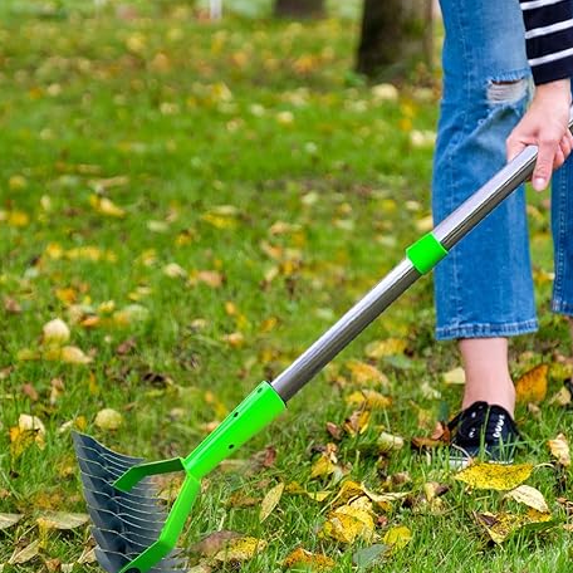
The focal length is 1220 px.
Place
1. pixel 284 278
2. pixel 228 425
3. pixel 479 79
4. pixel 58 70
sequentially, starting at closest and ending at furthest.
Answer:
pixel 228 425 → pixel 479 79 → pixel 284 278 → pixel 58 70

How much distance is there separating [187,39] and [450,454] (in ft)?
23.8

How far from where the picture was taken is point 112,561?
6.00ft

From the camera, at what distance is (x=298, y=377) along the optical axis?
2.03m

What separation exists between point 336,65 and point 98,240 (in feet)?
13.2

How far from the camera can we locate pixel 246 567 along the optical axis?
1984 mm

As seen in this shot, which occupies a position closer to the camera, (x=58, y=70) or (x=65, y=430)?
(x=65, y=430)

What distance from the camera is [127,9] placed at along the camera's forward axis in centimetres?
1164

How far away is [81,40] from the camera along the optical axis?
9.05 m

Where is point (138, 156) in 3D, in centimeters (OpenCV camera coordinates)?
(-62, -55, 515)

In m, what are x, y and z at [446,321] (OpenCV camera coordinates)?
(0.32, 0.07, 2.43)

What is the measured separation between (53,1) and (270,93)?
5.14 meters

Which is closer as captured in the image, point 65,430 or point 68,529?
point 68,529

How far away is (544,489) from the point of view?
222cm

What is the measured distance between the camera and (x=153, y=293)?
3504 mm

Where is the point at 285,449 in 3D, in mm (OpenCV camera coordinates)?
(-1, 338, 2520)

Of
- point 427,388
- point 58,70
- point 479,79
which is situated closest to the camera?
point 479,79

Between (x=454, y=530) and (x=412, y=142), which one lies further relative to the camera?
(x=412, y=142)

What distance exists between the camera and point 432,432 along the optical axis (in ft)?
8.16

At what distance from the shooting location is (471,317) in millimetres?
2395

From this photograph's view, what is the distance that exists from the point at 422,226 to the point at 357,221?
0.25 m

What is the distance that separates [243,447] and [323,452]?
28 cm

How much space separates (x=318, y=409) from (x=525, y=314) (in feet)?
1.83
